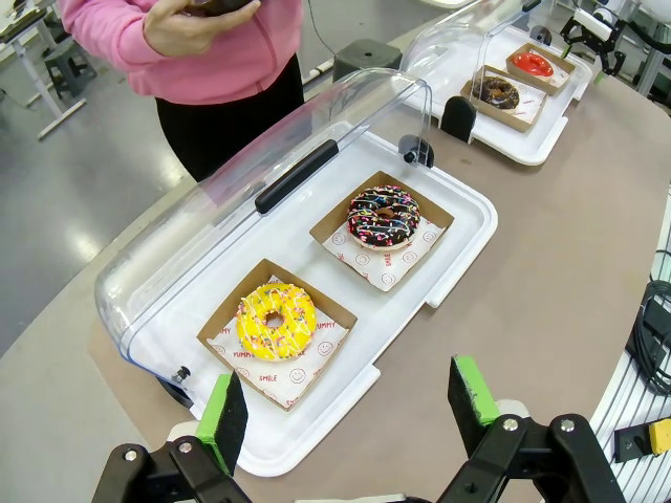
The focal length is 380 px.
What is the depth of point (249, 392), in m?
0.409
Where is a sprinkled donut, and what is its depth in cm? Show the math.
Location: (383, 219)
Edges: (348, 217), (419, 217)
Size in the image = 419 - 348 = 71 px
Actual size: about 9.1 cm
Depth = focal length * actual size / size in the image = 380 * 9.1 / 71 = 48.7 cm
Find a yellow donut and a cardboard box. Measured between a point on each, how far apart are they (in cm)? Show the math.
Yellow donut: at (285, 303), depth: about 42.8 cm
Cardboard box: at (266, 269), depth: about 46.2 cm
Gap across the image: about 4.6 cm
Depth gap = 46.2 - 42.8 = 3.4 cm
Distance = sqrt(gap across the image^2 + depth gap^2) = sqrt(4.6^2 + 3.4^2) = 5.7 cm
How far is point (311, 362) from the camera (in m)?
0.423
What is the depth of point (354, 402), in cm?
38.4
